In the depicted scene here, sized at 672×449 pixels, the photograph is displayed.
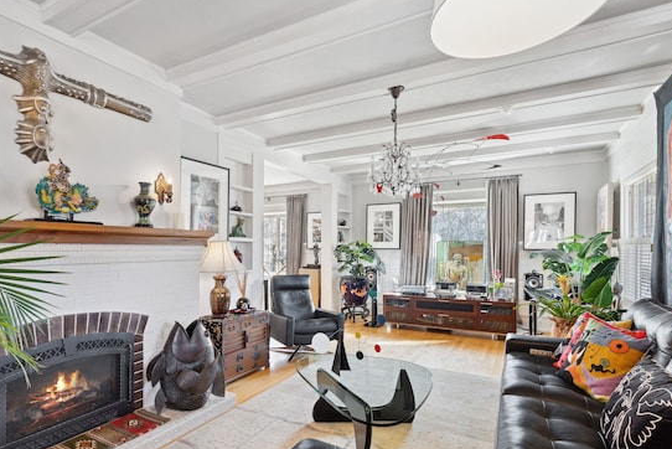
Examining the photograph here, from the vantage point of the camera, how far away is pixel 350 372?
2807 mm

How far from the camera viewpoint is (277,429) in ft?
8.39

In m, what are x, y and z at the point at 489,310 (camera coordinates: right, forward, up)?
(2.11, 5.36, -1.20)

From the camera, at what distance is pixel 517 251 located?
19.4ft

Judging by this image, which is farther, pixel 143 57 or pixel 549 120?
pixel 549 120

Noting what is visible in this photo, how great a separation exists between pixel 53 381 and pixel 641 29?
406 cm

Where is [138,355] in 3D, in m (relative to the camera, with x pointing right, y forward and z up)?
(-1.43, 2.63, -0.95)

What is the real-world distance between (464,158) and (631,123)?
1.77 m

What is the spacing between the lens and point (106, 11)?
212cm

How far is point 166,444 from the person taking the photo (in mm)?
2304

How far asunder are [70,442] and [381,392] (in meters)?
1.92

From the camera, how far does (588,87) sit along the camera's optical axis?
128 inches

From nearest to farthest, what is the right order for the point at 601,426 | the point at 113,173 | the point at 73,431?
the point at 601,426, the point at 73,431, the point at 113,173

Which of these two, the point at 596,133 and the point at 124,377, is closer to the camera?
the point at 124,377

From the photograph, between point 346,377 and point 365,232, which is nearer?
point 346,377

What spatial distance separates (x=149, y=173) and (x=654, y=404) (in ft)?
10.5

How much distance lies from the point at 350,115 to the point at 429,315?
10.6 feet

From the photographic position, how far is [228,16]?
2322 millimetres

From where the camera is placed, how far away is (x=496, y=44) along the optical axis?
4.46ft

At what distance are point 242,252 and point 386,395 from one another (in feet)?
9.05

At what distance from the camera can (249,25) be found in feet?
7.91

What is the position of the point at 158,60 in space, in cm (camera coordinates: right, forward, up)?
(-135, 285, 124)

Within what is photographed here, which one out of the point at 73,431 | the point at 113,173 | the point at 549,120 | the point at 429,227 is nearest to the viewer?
the point at 73,431
